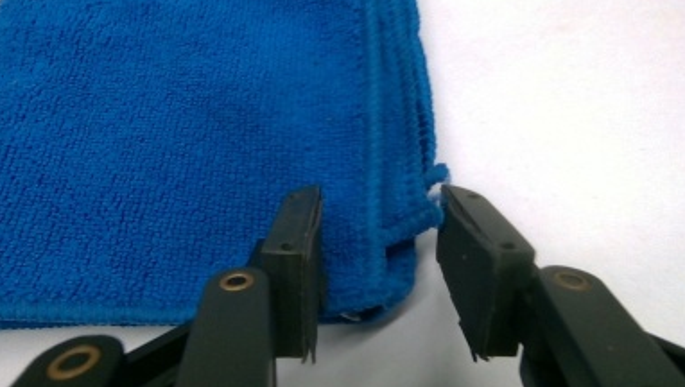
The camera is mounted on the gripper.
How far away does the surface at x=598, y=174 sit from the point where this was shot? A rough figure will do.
0.12 m
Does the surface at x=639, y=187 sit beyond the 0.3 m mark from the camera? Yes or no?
no
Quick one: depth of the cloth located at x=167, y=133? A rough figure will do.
0.11 m
